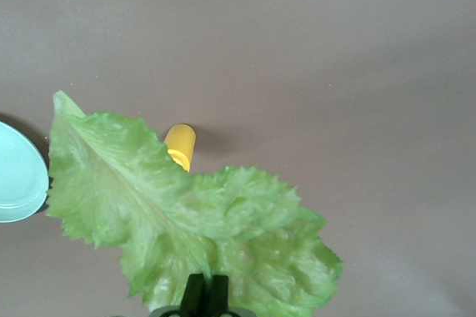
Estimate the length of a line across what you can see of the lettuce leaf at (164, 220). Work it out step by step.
Physical size ≈ 14.4 cm
Opposite edges: (49, 171), (333, 293)
Size in pixels = √((333 - 49)² + (293 - 171)²) = 309 px
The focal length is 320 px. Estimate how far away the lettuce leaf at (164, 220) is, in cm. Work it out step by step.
Distance = focal length × physical size / size in pixels = 320 × 14.4 / 309 = 14.9 cm
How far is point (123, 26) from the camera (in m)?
0.476
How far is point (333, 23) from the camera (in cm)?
48.6
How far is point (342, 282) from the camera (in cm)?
70.6
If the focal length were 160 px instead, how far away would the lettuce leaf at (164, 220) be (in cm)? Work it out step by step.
Distance = focal length × physical size / size in pixels = 160 × 14.4 / 309 = 7.5 cm
